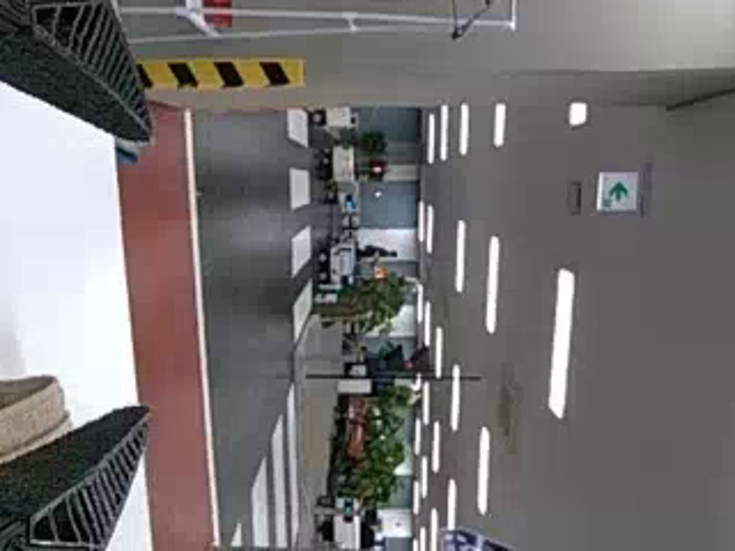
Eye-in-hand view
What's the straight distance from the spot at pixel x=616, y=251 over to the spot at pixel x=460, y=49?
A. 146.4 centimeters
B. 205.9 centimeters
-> B
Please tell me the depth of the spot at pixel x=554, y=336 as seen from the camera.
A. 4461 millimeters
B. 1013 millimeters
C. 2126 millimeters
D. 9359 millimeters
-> A
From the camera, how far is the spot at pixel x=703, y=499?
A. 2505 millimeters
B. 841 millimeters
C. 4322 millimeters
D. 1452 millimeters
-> A
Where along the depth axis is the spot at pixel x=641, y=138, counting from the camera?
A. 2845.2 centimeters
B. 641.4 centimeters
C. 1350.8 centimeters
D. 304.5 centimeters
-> D
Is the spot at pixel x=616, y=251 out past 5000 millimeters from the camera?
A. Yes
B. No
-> B
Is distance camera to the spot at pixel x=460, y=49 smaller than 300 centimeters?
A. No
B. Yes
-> B
